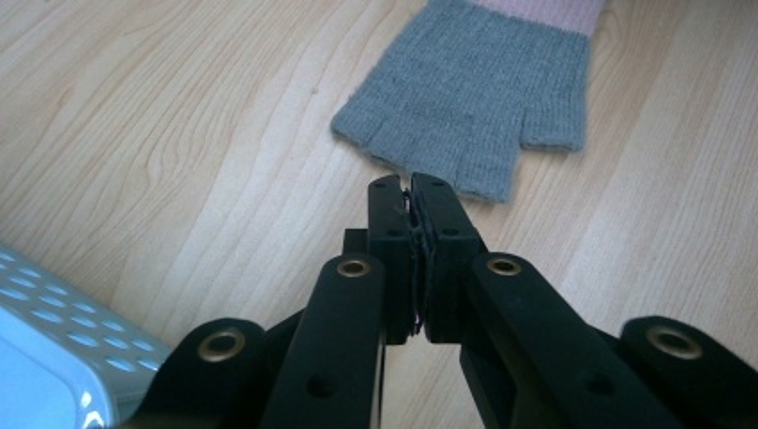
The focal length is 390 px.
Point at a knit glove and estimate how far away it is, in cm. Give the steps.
Position in the image: (469, 93)
Opposite edges: (366, 77), (582, 105)
Size in the image = √((582 − 366)² + (105 − 77)²) = 218 px
Actual size ≈ 11.3 cm
Depth = focal length × actual size ÷ size in the image = 390 × 11.3 ÷ 218 = 20.2 cm
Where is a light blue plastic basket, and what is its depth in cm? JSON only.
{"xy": [83, 360], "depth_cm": 8.7}
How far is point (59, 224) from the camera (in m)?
0.19
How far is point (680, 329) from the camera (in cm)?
6.1
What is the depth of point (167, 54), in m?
0.22
